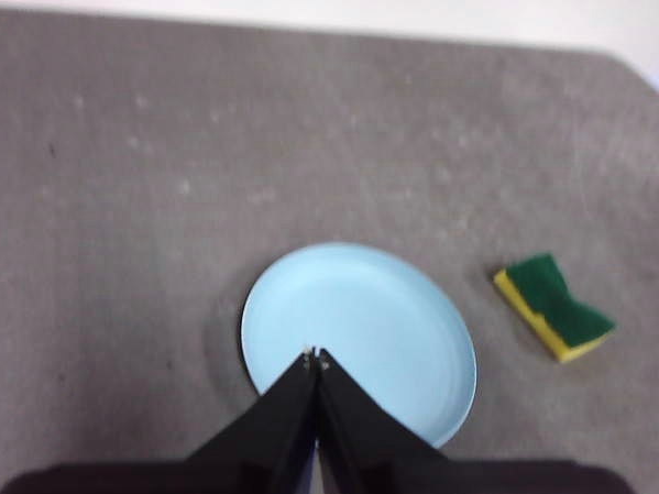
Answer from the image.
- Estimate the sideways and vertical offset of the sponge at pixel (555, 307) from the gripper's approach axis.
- The gripper should go 229 mm right and 134 mm down.
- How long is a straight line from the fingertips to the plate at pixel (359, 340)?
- The gap is 308 mm.
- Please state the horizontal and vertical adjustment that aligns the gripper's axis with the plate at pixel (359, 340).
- The sideways and vertical offset from the gripper's axis to the plate at pixel (359, 340) is 38 mm right and 143 mm down.
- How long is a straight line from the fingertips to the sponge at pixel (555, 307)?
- The gap is 415 mm.
